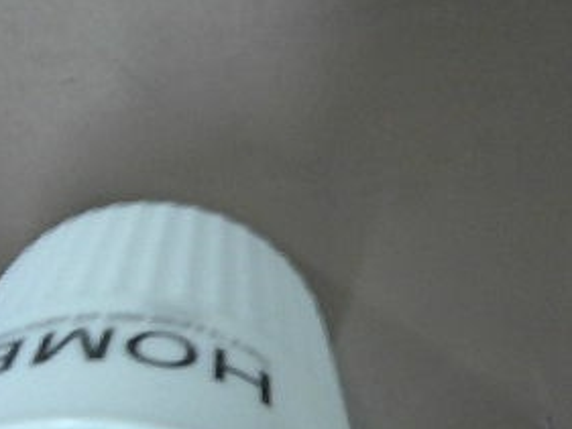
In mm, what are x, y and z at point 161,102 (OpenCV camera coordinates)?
(-26, -23, 197)

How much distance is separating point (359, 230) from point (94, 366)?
9.2 cm

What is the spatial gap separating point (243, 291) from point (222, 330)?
0.020 meters

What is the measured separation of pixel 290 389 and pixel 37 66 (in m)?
0.091

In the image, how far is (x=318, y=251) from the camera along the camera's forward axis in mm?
211

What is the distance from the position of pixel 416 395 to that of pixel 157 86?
9.5 cm

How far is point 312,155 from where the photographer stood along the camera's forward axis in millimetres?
203

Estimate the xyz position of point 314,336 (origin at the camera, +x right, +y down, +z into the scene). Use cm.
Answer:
(0.5, 2.3, 18.1)

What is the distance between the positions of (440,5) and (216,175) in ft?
0.192

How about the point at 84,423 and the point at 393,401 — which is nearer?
the point at 84,423

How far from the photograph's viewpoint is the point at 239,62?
0.639ft

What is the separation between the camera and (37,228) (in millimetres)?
206

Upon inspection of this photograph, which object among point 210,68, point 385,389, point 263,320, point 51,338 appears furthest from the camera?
point 385,389

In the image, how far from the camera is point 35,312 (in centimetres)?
15.1

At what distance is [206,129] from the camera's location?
0.654ft

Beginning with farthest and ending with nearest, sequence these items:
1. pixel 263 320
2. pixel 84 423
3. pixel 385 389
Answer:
1. pixel 385 389
2. pixel 263 320
3. pixel 84 423

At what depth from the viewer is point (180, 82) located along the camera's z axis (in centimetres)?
19.6

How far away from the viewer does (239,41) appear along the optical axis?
7.60 inches

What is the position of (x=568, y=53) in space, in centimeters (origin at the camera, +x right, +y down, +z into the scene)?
(5.9, -3.3, 19.7)

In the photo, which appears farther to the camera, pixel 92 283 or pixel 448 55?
pixel 448 55

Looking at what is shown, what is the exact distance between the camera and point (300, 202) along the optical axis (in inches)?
8.13

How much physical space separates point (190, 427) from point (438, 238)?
0.103m

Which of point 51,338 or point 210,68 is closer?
point 51,338
